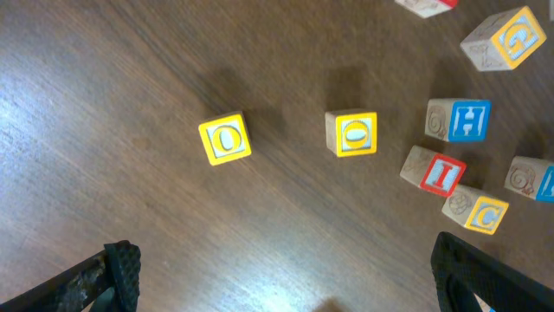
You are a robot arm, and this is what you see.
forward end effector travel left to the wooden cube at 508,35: 14.1 cm
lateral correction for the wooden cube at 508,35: Right
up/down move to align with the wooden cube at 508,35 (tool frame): Up: 6.2 cm
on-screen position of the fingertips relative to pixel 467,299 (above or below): Above
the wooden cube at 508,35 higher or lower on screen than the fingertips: Higher
